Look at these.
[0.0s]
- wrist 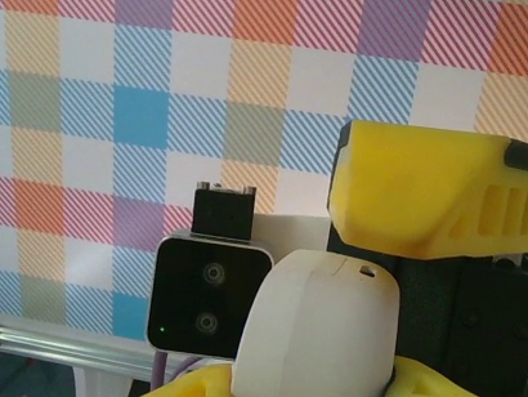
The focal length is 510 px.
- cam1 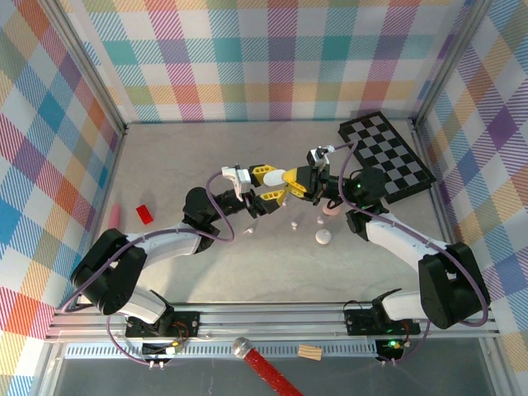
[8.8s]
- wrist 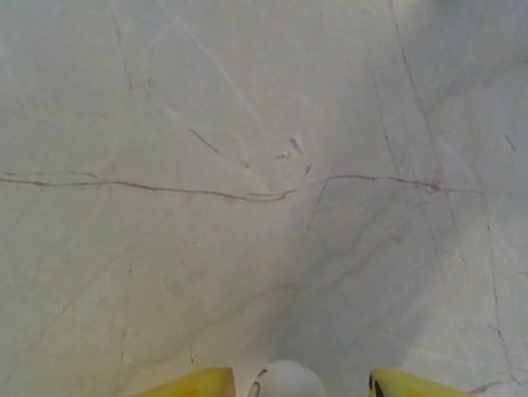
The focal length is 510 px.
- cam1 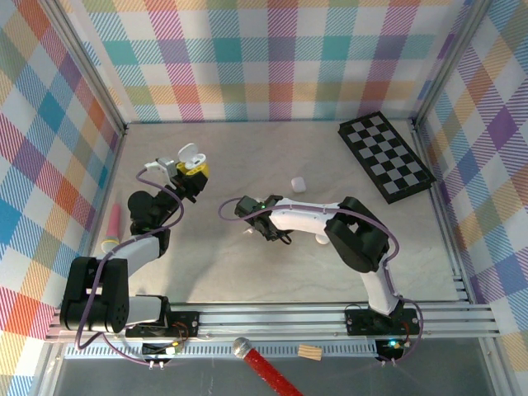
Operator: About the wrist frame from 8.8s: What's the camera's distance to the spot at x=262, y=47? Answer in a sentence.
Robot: The spot at x=262, y=47 sits 9.4cm from the camera.
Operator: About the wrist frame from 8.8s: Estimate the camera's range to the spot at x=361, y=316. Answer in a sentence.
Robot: The depth of the spot at x=361, y=316 is 10.8cm.
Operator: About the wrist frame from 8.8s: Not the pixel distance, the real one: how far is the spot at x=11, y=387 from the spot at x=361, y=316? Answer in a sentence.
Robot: As the crow flies, the spot at x=11, y=387 to the spot at x=361, y=316 is 6.8cm.
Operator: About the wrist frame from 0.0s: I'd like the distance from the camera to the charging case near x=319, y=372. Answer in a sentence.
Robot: In camera coordinates, the charging case near x=319, y=372 has a depth of 7.6cm.
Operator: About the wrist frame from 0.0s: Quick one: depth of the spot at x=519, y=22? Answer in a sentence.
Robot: Seen from the camera, the spot at x=519, y=22 lies at a depth of 63.1cm.
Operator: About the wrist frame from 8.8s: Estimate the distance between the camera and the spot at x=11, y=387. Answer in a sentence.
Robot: Seen from the camera, the spot at x=11, y=387 lies at a depth of 8.7cm.
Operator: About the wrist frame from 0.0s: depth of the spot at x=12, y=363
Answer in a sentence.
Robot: The distance from the camera to the spot at x=12, y=363 is 311.6cm.
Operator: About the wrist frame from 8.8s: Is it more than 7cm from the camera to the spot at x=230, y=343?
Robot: yes
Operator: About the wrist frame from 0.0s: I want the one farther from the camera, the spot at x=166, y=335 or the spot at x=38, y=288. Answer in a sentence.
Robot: Of the two, the spot at x=166, y=335 and the spot at x=38, y=288, the farther is the spot at x=38, y=288.
